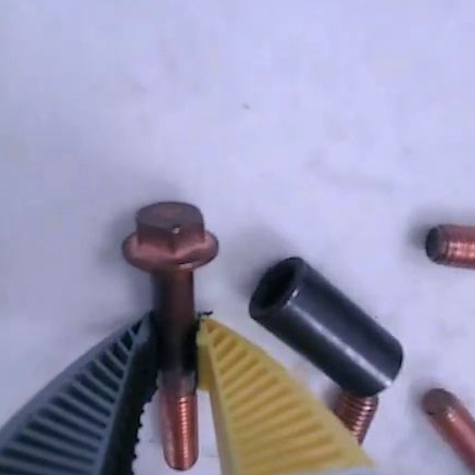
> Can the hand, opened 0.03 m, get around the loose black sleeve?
Yes.
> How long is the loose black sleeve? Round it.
0.04 m.
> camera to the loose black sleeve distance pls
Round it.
0.11 m.
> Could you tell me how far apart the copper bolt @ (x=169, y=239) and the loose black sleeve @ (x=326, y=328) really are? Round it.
0.04 m.
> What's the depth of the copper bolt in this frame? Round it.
0.10 m.
